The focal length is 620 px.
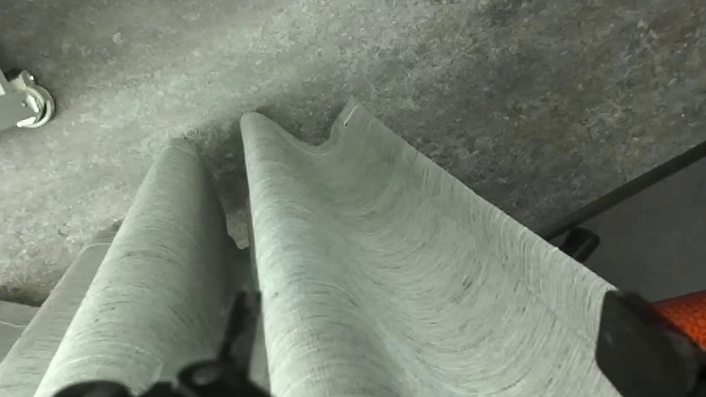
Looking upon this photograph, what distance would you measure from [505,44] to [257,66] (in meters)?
0.52

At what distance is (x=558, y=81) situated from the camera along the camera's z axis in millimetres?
1383

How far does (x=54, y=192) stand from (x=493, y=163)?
946mm

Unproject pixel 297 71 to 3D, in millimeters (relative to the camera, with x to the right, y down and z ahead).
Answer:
(-116, -261, 1303)

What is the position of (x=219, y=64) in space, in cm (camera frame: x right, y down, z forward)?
(-27.4, -27.4, 127.6)

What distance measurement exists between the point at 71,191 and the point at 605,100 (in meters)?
1.16

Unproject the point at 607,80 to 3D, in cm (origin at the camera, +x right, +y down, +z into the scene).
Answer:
(54.3, -25.2, 139.8)

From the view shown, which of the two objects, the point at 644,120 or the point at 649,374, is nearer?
the point at 649,374

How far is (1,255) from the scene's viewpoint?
4.234 feet

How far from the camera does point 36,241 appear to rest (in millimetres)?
1296

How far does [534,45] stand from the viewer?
4.467ft

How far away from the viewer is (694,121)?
4.740 ft

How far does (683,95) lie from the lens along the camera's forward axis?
4.690ft

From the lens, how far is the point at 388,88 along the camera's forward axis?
133.7 centimetres

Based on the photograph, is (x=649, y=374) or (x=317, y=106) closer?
(x=649, y=374)

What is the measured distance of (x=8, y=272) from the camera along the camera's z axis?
1.30 meters

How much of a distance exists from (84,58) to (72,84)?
59mm

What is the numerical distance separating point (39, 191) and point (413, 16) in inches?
33.86

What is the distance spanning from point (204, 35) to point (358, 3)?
319 millimetres

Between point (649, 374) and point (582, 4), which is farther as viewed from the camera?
point (582, 4)

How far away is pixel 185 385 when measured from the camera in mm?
109
